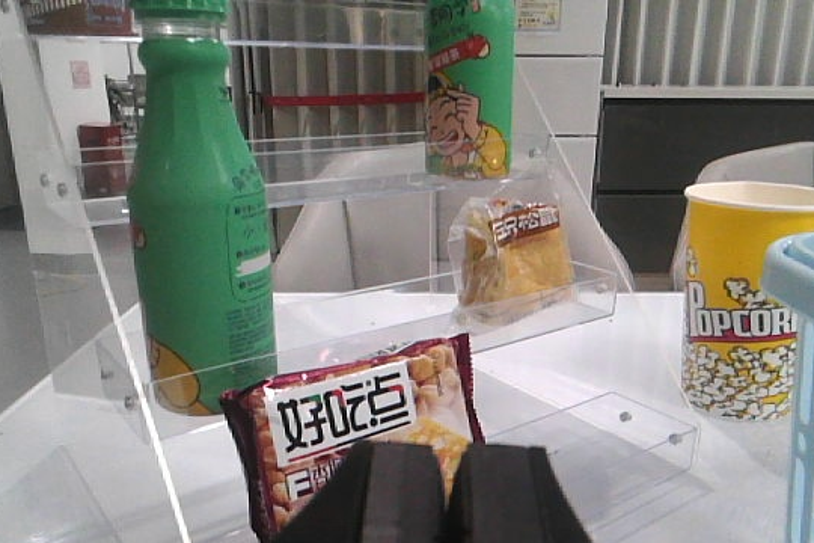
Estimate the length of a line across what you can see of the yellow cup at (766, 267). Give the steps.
Physical span ≈ 19.6 cm
Opposite edges: (764, 419), (768, 183)
Apparent span = √((768 - 764)² + (419 - 183)²) = 236 px
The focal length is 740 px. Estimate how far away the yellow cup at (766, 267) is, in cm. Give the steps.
Depth = focal length · physical span / apparent span = 740 · 19.6 / 236 = 61.5 cm
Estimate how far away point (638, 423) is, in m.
0.600
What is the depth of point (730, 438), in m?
0.579
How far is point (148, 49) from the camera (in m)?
0.337
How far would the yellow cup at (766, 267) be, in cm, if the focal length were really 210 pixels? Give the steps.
Depth = focal length · physical span / apparent span = 210 · 19.6 / 236 = 17.4 cm
